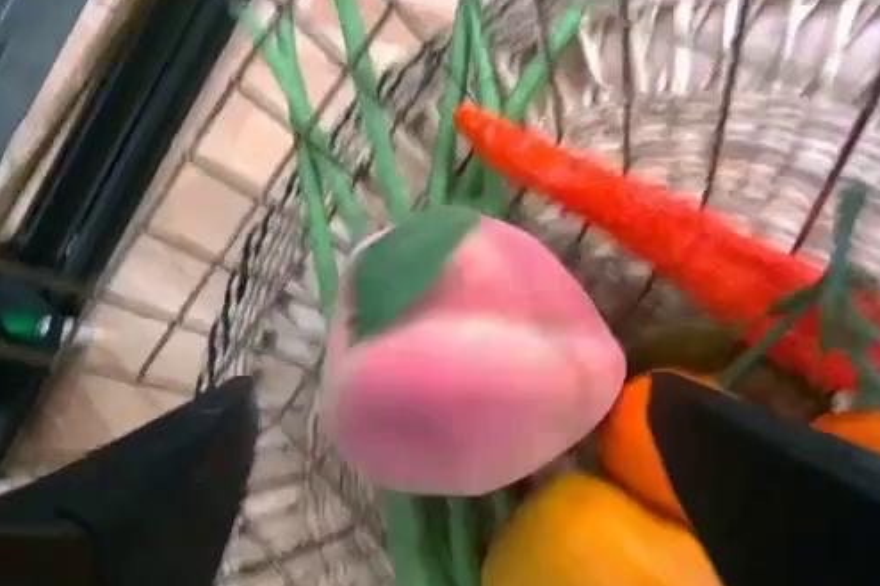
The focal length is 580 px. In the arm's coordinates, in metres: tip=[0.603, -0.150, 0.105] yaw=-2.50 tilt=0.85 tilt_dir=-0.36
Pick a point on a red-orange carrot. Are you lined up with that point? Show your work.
Red-orange carrot: pixel (663, 218)
Going straight down, the gripper lands at: (588, 432)
Error right in the image ≈ 0.034 m
Error up in the image ≈ 0.053 m
Image right, in the arm's axes = (cos(yaw), sin(yaw)) = (cos(-2.50), sin(-2.50)) = (-0.801, -0.598)
Image up, in the arm's axes = (-sin(yaw), cos(yaw)) = (0.598, -0.801)
Move = error right × image right + error up × image up = 0.034 × (-0.801, -0.598) + 0.053 × (0.598, -0.801) = (0.004, -0.063) m
Goal = tip + move = (0.603, -0.150) + (0.004, -0.063) = (0.607, -0.213) m
Length of the move = √(0.004² + (-0.063)²) = 0.063 m
Lined up (within 0.02 m)? 0.063 ≥ 0.02, so no
